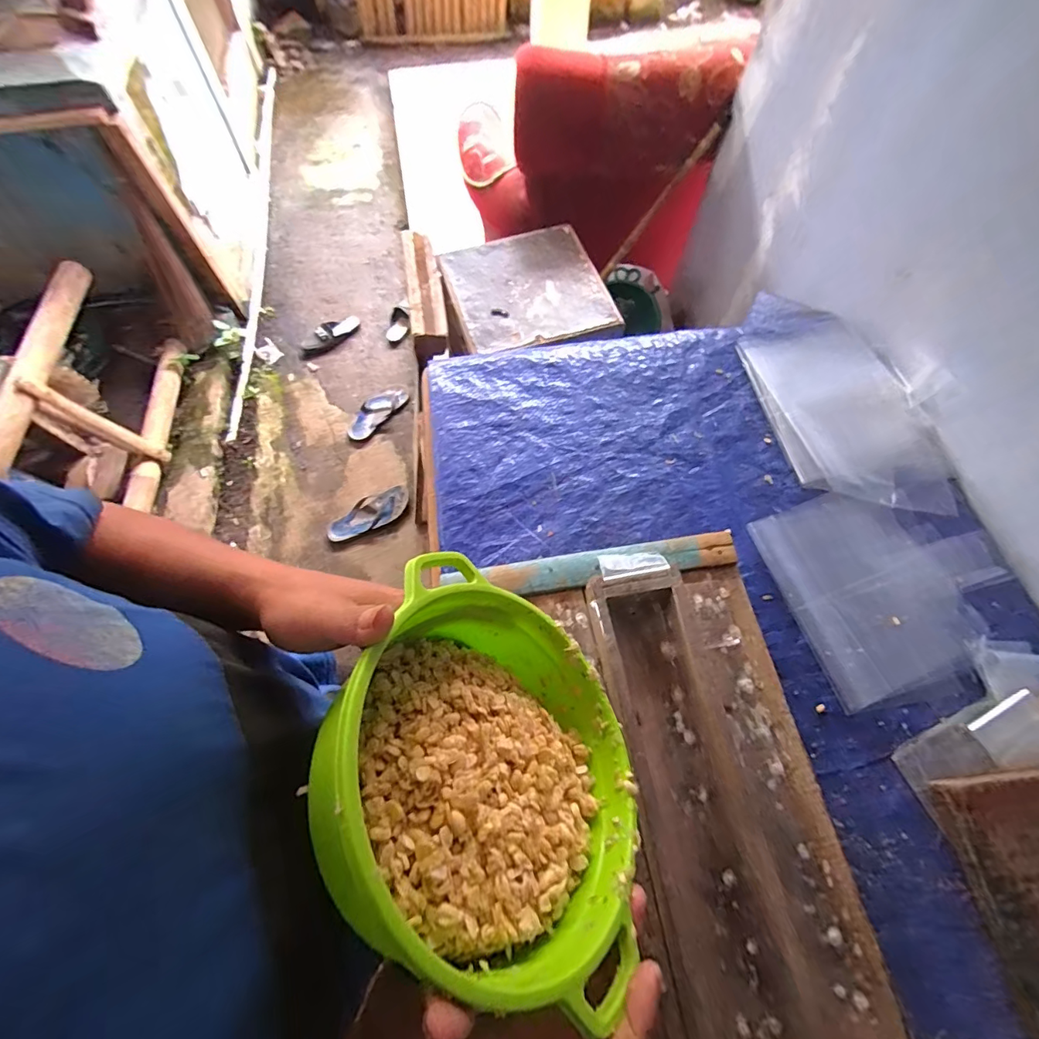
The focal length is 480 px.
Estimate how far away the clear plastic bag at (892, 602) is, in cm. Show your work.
Edges: (821, 494), (927, 687)
Actual span ≈ 26.1 cm
Span in the image = √((927 − 821)² + (687 − 494)²) = 220 px
Depth = focal length × actual span ÷ span in the image = 480 × 26.1 ÷ 220 = 56.9 cm
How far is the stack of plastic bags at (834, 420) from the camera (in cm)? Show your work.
Edges: (739, 343), (956, 514)
Actual span ≈ 38.2 cm
Span in the image = √((956 − 739)² + (514 − 343)²) = 276 px
Depth = focal length × actual span ÷ span in the image = 480 × 38.2 ÷ 276 = 66.4 cm
